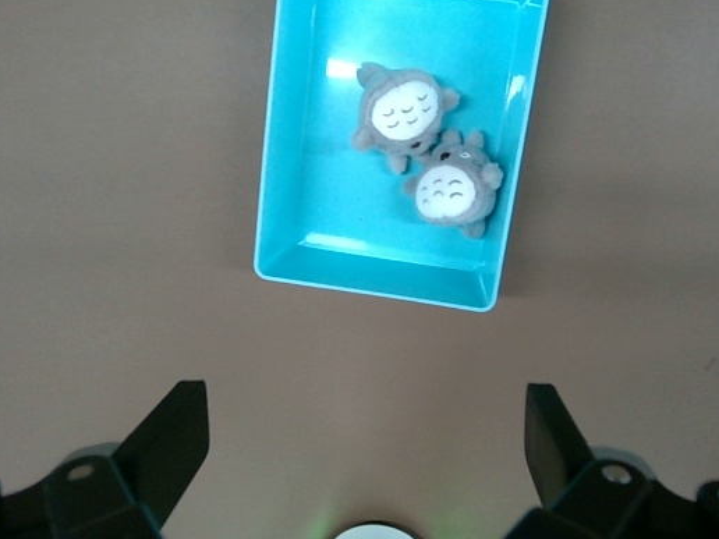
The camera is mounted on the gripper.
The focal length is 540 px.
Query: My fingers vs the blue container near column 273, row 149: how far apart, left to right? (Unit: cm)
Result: About 11.7 cm to the left.
